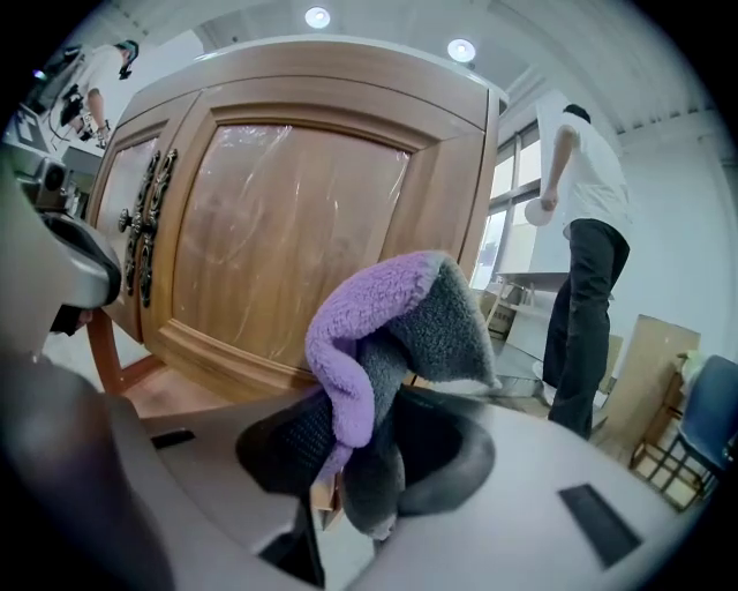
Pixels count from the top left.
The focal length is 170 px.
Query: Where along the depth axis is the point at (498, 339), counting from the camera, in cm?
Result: The depth is 179.7 cm.
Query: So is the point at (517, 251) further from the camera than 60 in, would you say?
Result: Yep
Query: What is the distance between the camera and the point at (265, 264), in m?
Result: Around 0.107 m.
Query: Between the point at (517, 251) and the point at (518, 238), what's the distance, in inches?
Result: They're about 9.4 in apart.
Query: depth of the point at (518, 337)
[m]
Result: I'd say 1.622 m.
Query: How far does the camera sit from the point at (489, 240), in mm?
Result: The point at (489, 240) sits about 3010 mm away.
